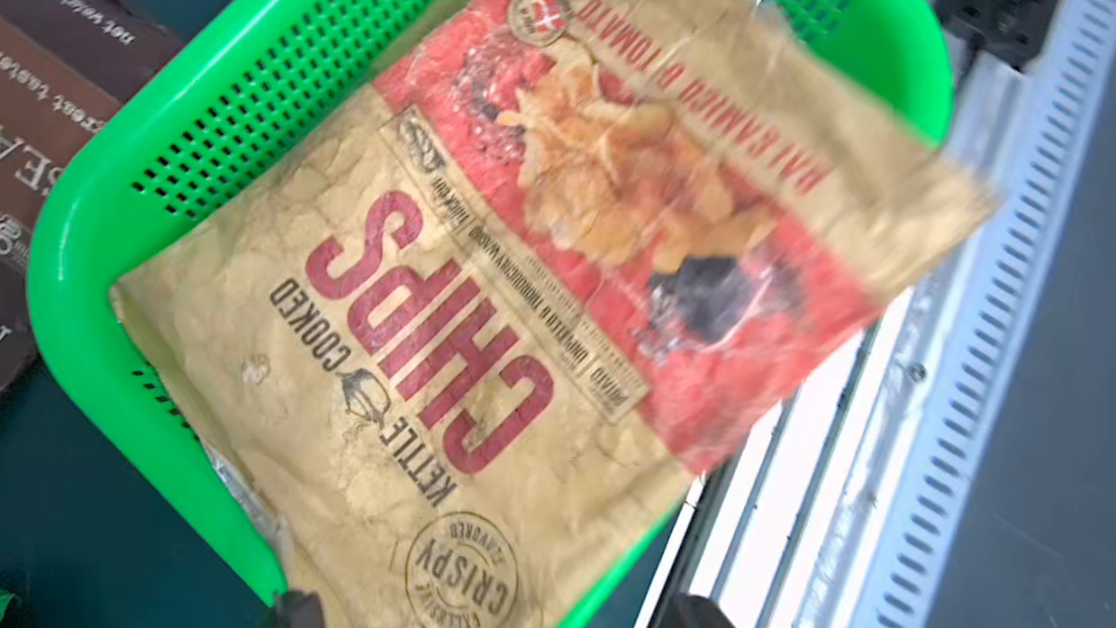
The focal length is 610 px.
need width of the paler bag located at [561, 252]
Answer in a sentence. From the image, the width of the paler bag located at [561, 252] is estimated at 282 mm.
